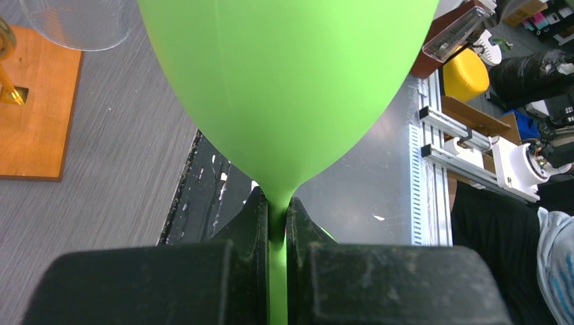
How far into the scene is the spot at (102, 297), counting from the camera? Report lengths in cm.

3 cm

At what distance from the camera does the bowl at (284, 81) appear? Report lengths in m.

0.06 m

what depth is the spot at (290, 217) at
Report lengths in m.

0.11 m

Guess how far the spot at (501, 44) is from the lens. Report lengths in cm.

281 cm

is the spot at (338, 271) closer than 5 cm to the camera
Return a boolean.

true

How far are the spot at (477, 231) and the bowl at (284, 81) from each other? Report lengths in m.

1.02 m

